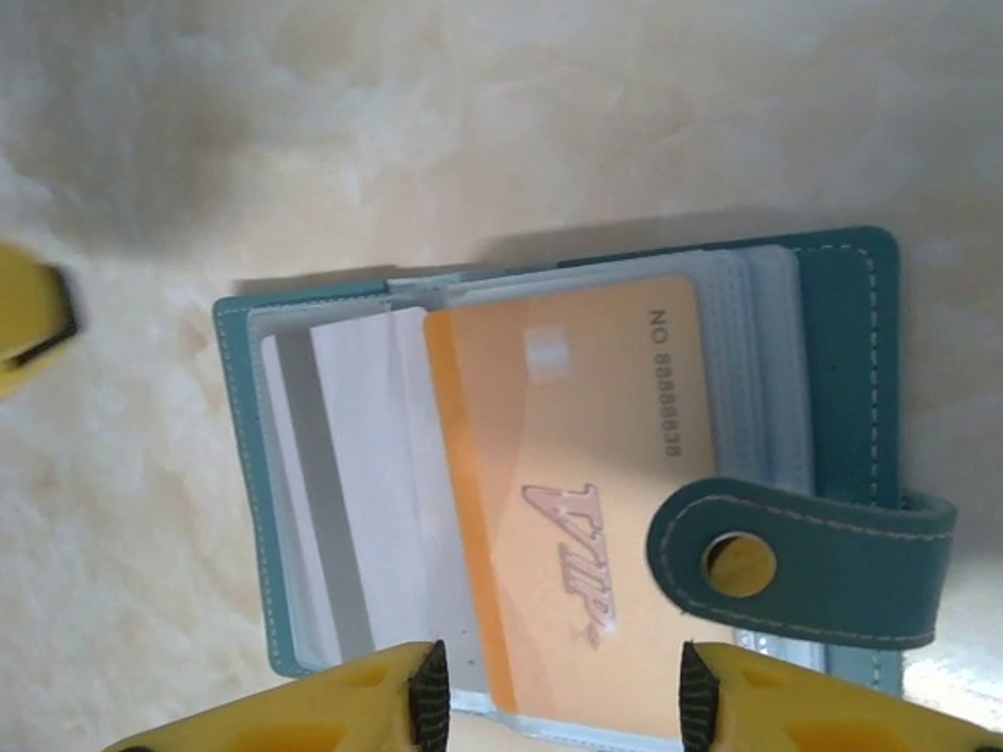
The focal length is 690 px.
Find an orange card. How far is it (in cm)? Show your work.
Pixel: (574, 407)
Edge pixels: (557, 293), (621, 730)
Size in the image = sqrt((621 - 557)**2 + (730 - 293)**2) = 442 px
Physical size ~ 8.3 cm
Depth = focal length * physical size / size in the image = 690 * 8.3 / 442 = 13.0 cm
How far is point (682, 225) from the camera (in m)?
0.12
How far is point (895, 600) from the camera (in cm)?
9.6
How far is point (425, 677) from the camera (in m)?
0.08
